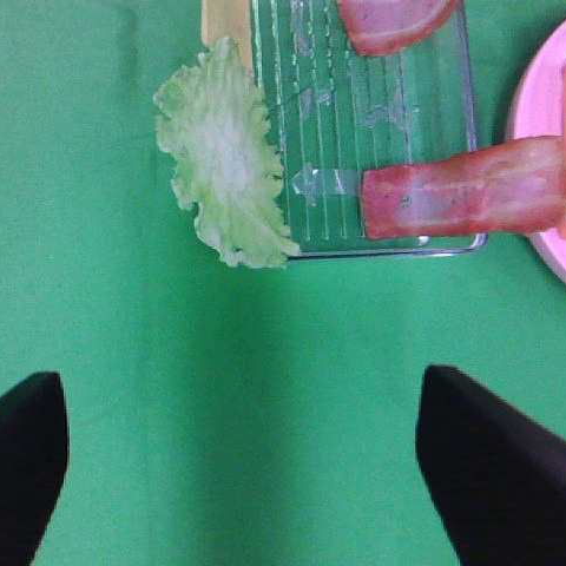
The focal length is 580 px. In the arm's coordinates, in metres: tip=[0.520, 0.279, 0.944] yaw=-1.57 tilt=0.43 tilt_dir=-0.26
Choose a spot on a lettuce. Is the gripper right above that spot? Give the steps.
Lettuce: at (212, 124)
Spot straight below the gripper: (188, 332)
Offset right in the picture ~ 0.005 m
Offset up in the picture ~ 0.101 m
Picture right, in the arm's axes = (cos(yaw), sin(yaw)) = (cos(-1.57), sin(-1.57)) = (0.001, -1.000)
Picture up, in the arm's axes = (-sin(yaw), cos(yaw)) = (1.000, 0.001)
Move = offset right * picture right + offset up * picture up = 0.005 * (0.001, -1.000) + 0.101 * (1.000, 0.001) = (0.101, -0.005) m
Target = tip + move = (0.520, 0.279) + (0.101, -0.005) = (0.621, 0.274) m
Distance to move = sqrt(0.101**2 + (-0.005)**2) = 0.101 m
Lined up (within 0.02 m)? 0.101 >= 0.02, so no
